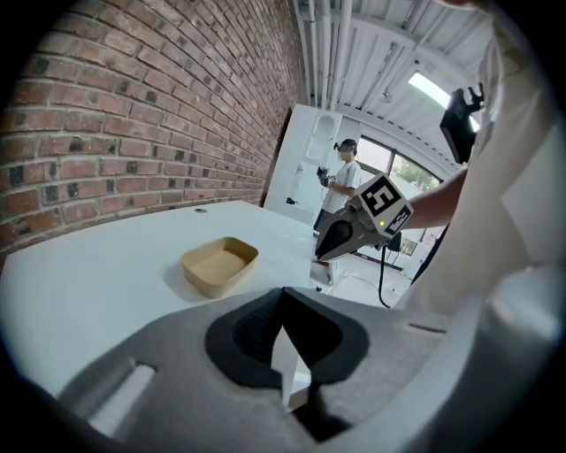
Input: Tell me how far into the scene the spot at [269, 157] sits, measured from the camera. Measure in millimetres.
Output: Around 1403 millimetres.
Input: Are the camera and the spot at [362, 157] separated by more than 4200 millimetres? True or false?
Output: false
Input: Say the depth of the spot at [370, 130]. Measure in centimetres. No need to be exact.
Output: Maybe 233 centimetres.
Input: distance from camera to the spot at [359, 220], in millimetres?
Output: Estimated at 231 millimetres.
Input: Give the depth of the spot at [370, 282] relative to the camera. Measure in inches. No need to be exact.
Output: Somewhere near 82 inches.
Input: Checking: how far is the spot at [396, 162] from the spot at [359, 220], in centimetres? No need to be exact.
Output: The distance is about 368 centimetres.
